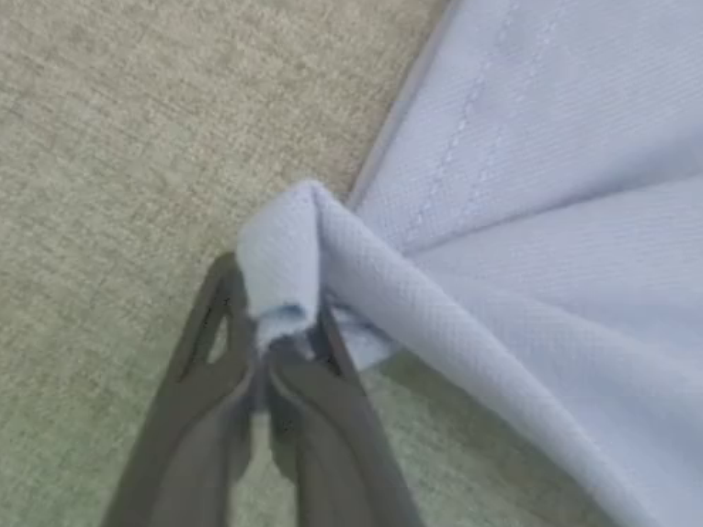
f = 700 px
For this image, determine the depth of the spot at (619,514). Give it in centimeters.
12.7

For this image, determine the depth of the spot at (388,273). Give it in centimeters.
11.2

For this image, determine the depth of the spot at (440,293). Give it in centimeters.
11.4

For this image, determine the depth of the spot at (102,24). Give it in centimeters.
11.2

For this image, determine the depth of the spot at (14,192). Give it in centimeters.
10.5

